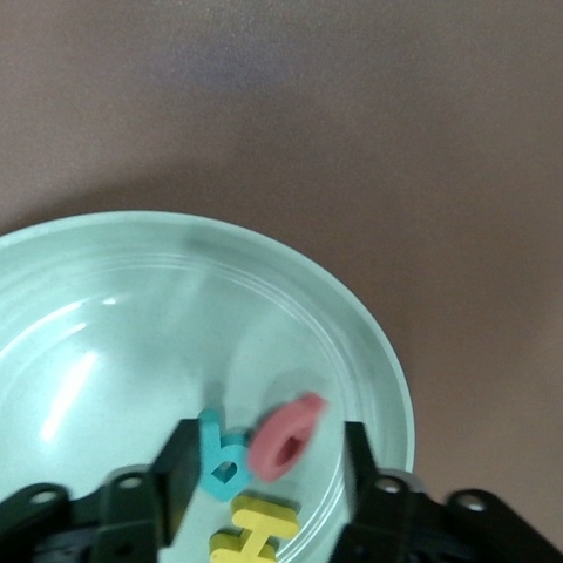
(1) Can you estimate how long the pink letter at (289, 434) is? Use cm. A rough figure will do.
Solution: ~4 centimetres.
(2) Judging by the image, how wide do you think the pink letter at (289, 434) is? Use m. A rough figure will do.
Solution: ~0.02 metres.
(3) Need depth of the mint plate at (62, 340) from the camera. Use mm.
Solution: ~162 millimetres.
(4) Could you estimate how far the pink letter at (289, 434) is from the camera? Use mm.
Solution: ~174 millimetres.
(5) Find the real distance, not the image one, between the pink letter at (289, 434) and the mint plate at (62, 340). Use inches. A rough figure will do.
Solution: ~4 inches.
